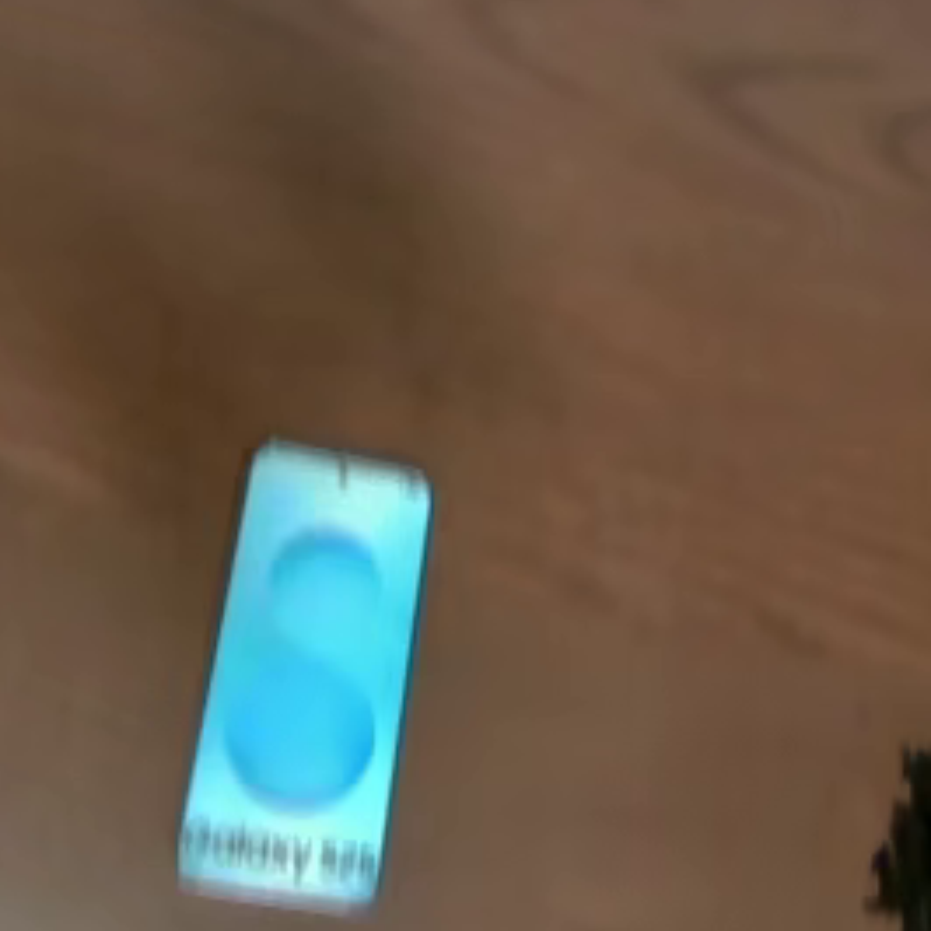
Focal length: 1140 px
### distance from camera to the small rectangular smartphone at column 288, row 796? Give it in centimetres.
It's 38 centimetres away.

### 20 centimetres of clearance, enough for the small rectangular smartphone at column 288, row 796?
Yes.

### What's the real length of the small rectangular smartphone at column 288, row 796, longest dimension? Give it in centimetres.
close to 15 centimetres

